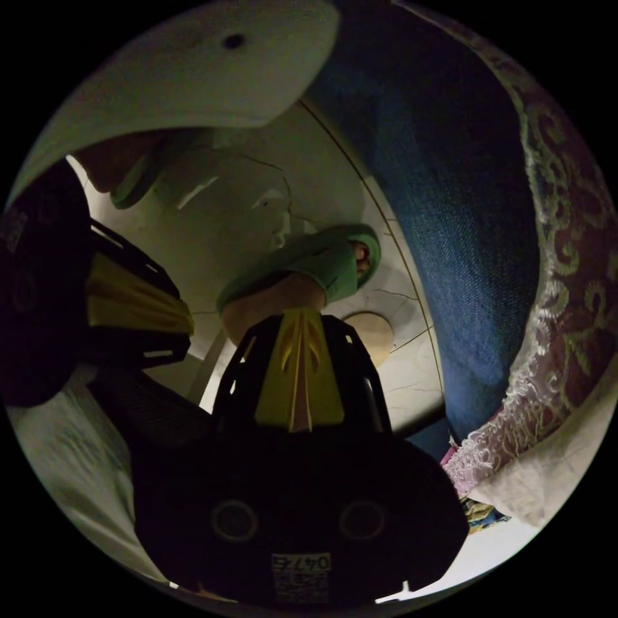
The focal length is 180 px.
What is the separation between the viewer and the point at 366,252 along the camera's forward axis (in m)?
0.285
